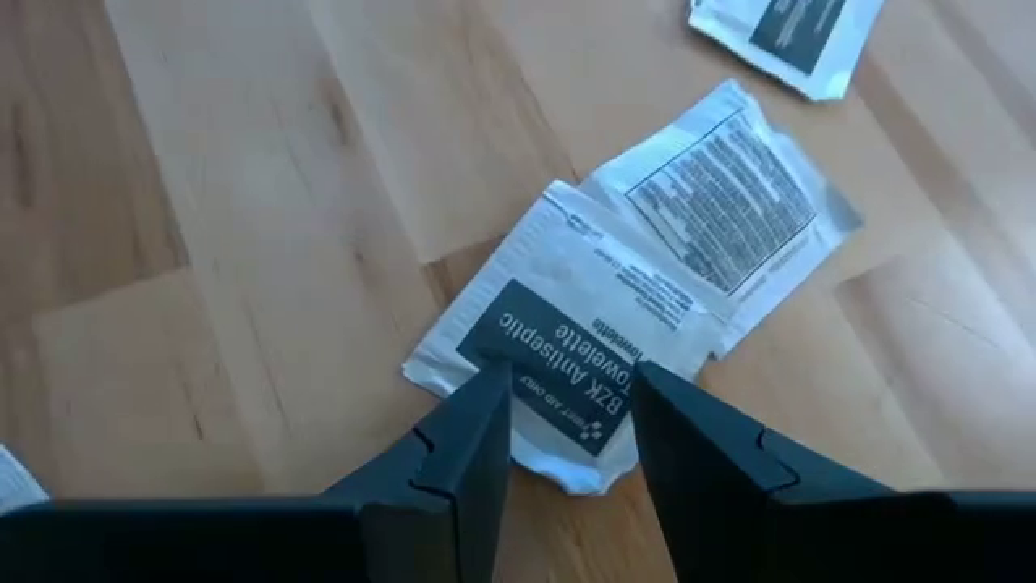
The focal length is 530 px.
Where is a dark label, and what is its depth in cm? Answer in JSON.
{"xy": [573, 374], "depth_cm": 11.0}
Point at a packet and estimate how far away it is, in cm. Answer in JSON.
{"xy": [580, 302], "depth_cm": 11.5}
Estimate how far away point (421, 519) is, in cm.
4.8
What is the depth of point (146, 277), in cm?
10.6
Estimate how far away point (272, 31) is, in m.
0.127
